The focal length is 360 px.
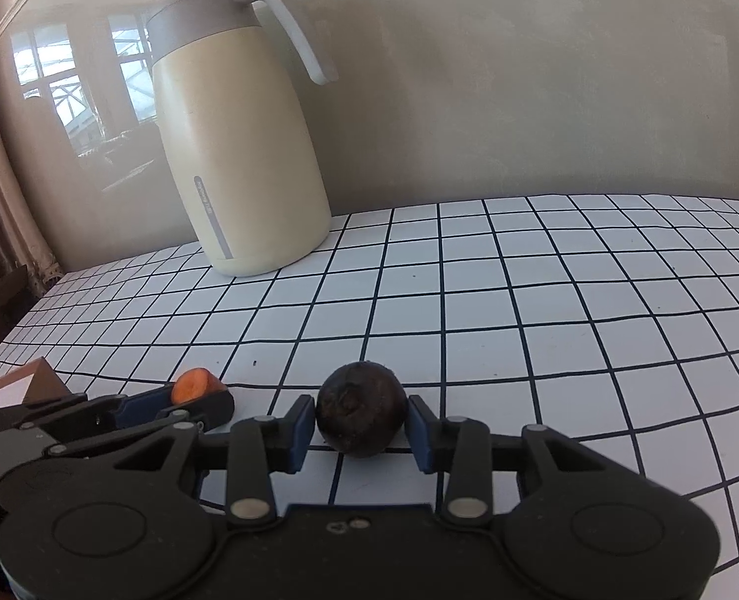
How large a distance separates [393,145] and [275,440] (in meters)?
0.346

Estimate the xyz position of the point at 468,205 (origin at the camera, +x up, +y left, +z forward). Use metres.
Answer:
(0.095, -0.099, 0.351)

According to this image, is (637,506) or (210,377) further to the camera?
(210,377)

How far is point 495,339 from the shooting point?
0.202 metres

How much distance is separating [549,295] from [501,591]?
0.214 m

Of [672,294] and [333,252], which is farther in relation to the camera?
[333,252]

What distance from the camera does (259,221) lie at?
29.0 cm

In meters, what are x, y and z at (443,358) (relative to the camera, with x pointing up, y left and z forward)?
(-0.032, -0.041, 0.199)

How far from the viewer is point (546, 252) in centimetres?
26.2

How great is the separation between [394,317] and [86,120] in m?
0.534

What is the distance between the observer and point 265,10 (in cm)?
25.8

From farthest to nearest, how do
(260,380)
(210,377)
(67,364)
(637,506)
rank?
1. (67,364)
2. (260,380)
3. (210,377)
4. (637,506)

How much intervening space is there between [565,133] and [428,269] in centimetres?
23.1

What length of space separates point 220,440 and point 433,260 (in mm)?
226

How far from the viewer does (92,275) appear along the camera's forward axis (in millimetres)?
457

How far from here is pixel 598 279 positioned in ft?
0.732

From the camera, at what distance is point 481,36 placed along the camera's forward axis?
284 millimetres

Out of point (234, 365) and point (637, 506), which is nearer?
point (637, 506)

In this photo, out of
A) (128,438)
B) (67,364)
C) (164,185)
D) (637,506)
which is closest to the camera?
(637,506)

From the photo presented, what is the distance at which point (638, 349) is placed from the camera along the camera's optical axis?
0.552 ft

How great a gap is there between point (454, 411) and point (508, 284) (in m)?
0.110

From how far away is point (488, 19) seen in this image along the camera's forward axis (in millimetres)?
271

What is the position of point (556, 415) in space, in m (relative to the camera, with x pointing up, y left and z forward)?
(-0.054, -0.089, 0.153)
